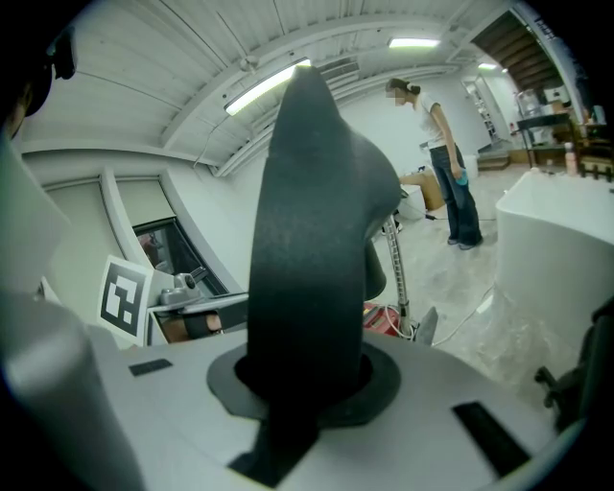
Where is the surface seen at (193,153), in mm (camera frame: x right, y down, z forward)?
(-1803, -1478, 1677)

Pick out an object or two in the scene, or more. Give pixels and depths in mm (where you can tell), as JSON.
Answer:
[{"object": "wand", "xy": [394, 269], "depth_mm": 400}, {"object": "nozzle", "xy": [310, 239]}]

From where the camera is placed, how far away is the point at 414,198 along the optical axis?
73.28 inches

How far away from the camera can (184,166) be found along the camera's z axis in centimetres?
164.5

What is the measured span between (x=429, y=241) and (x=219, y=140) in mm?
3440

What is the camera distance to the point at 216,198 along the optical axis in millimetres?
2092

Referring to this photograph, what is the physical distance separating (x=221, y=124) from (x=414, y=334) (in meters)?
3.051

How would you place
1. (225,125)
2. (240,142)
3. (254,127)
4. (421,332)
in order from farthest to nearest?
(240,142) > (254,127) > (225,125) > (421,332)

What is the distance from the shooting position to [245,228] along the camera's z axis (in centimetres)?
246.2

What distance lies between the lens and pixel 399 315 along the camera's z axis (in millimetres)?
440

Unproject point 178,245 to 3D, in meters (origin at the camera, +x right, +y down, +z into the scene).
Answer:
(-1.717, -0.026, 1.547)

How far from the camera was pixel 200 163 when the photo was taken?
206.1 cm

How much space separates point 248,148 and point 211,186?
931 millimetres

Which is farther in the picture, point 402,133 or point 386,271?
point 402,133

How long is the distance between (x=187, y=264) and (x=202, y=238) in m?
0.468

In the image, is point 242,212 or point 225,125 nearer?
point 225,125

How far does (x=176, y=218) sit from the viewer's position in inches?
58.31

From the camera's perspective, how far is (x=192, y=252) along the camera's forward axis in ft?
5.175
